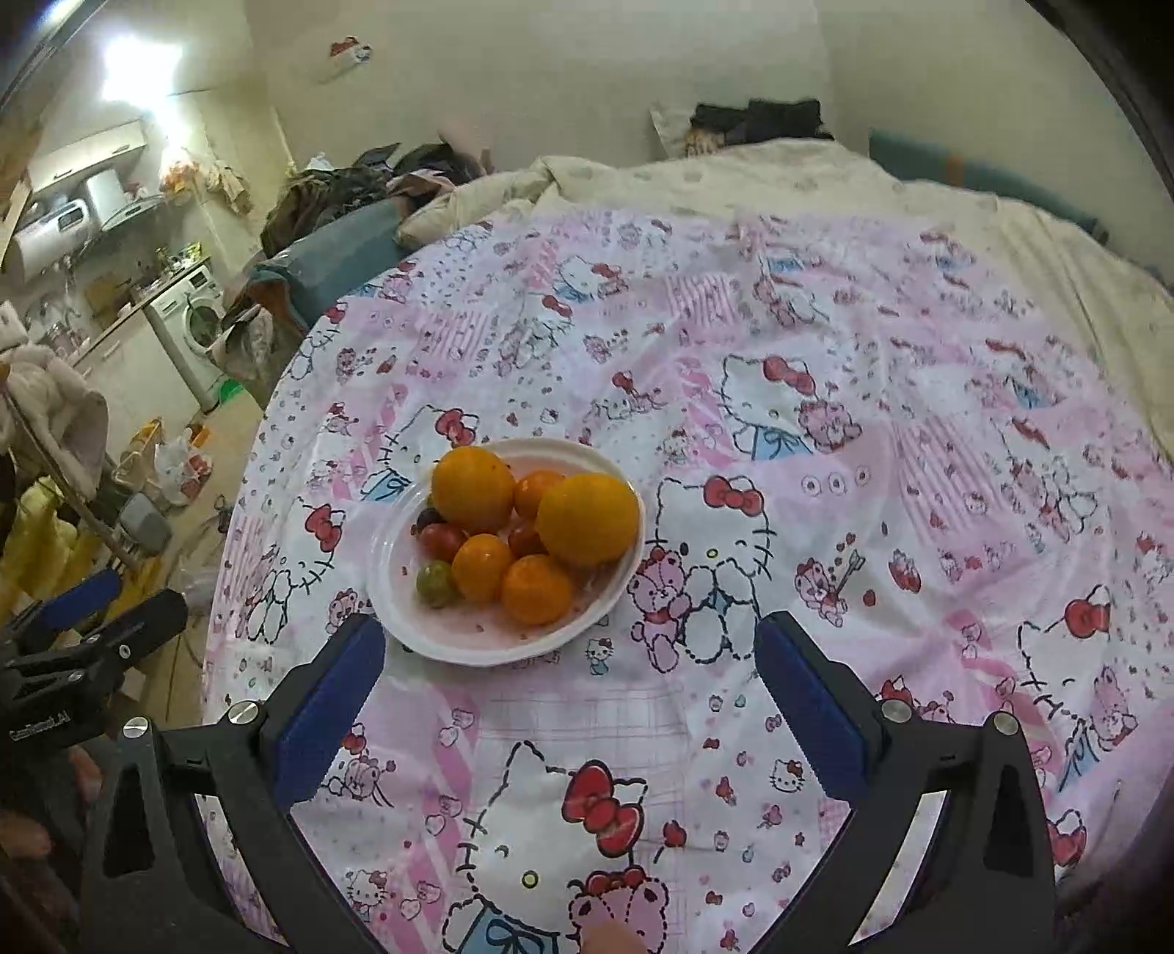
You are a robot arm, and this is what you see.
Width-wise, the orange located at 588,518 comes in at 0.063 m.
The cream duvet located at 808,177 lies at roughly 0.833 m from the camera.
Along the camera's viewing axis, the orange located at 588,518 is 0.259 m out.
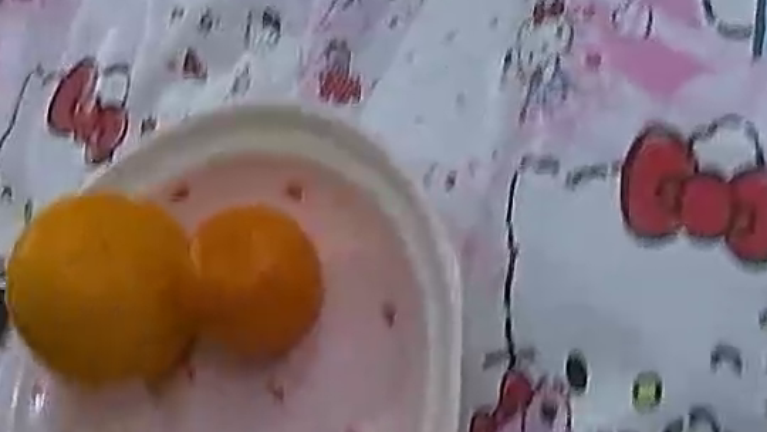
Width-wise, the tangerine located at 252,283 comes in at 0.039 m.
The plate located at 432,398 lies at roughly 0.213 m from the camera.
Along the camera's viewing axis, the tangerine located at 252,283 is 0.246 m out.
